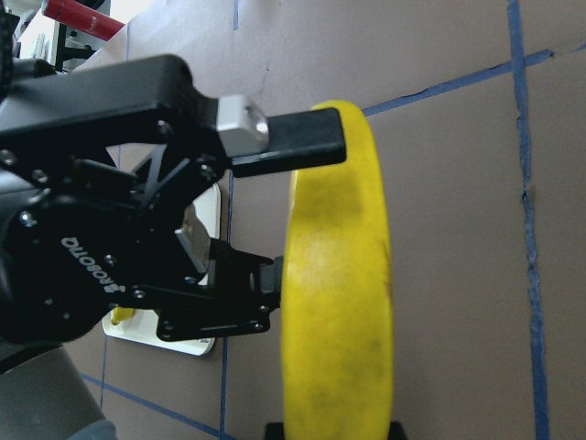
What is the distance between the camera and the point at 97,75?
=> around 14.1 centimeters
Taking depth into account, what's the distance between the point at 304,171 and the point at 435,416?
=> around 31.5 centimeters
How much extra distance from the camera does the point at 304,171 have compared with the point at 339,337?
=> around 2.9 centimeters
